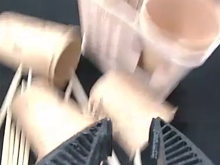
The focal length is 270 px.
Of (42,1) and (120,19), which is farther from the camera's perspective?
(42,1)

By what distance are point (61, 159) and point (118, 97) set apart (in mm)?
209

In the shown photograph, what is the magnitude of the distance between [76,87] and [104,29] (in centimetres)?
10.2

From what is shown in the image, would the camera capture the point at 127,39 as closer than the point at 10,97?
Yes

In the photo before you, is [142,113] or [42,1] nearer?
[142,113]

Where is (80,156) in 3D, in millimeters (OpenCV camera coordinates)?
(-11, 28, 103)

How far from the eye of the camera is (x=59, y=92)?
0.357m

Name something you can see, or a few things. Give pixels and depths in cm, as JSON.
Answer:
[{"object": "basket", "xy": [119, 14], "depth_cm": 25.0}]

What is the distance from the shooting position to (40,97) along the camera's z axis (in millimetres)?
305

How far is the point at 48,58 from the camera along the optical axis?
0.310 m

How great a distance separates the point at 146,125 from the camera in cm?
29.1

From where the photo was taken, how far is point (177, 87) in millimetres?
370

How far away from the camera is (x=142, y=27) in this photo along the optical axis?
0.788 ft

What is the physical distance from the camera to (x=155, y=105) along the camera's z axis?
0.301 meters

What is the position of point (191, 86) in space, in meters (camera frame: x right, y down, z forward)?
(0.116, 0.005, 0.372)

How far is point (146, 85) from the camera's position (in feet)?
1.057

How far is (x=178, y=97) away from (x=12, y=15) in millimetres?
260

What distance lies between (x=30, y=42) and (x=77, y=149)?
0.236 meters
